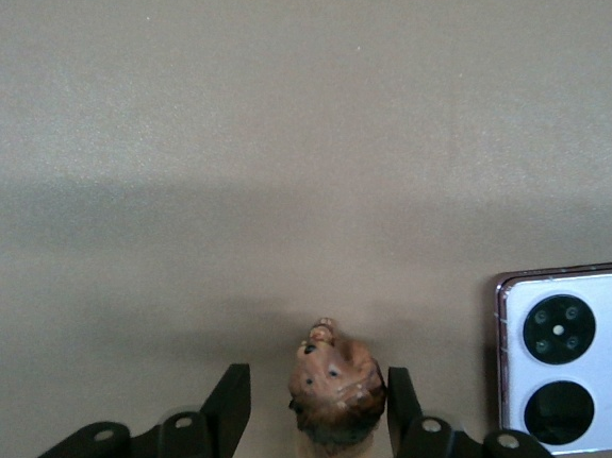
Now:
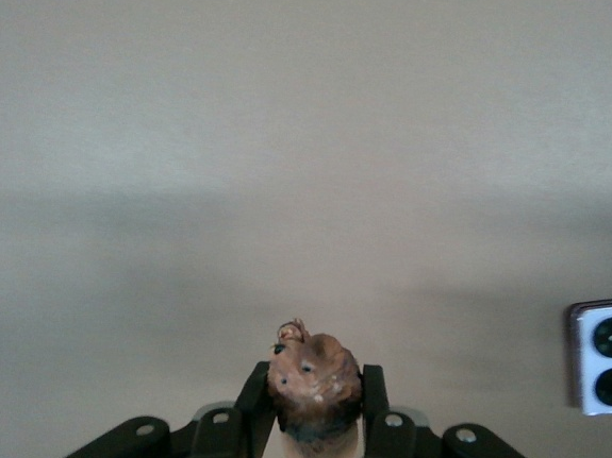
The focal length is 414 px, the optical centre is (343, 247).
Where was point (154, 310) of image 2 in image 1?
out of view
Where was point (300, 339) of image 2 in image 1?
moved
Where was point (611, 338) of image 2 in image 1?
[555, 331]
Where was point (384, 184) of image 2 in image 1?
[180, 52]
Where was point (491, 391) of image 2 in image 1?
hidden
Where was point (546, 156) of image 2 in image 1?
[457, 15]
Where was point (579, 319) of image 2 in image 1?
[506, 297]
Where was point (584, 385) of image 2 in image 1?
[511, 408]
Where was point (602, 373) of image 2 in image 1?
[540, 390]
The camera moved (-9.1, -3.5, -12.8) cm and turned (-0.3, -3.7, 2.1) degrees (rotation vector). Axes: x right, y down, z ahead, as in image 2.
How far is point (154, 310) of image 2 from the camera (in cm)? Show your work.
Same point in image 1: out of view, so can't triangulate
Depth ≈ 33.2 cm
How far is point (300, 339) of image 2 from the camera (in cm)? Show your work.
Same point in image 1: it moved, so can't triangulate
Depth ≈ 14.0 cm
